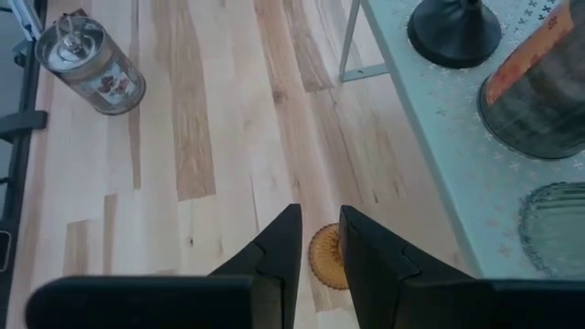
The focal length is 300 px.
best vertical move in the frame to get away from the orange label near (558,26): down
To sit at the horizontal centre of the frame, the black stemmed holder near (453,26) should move left.
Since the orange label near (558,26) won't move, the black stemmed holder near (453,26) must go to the right in the image to meet it.
